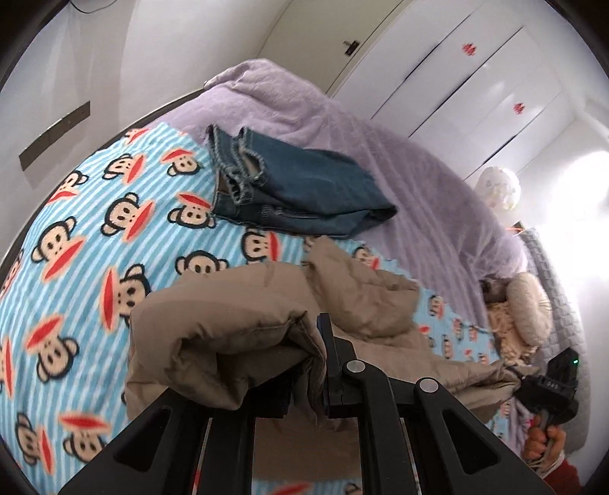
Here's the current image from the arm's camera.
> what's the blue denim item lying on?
the bedding on the bed
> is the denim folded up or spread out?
It's folded up.
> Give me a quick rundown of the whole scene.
A wrist or hand-held camera looks down at a bed in a pale-walled room, with bedding, clothes and a black gripper in view. White cabinet fronts and a door are in the background. At the right, a hand holds another black device next to some cushions.
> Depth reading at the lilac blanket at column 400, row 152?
78.7cm.
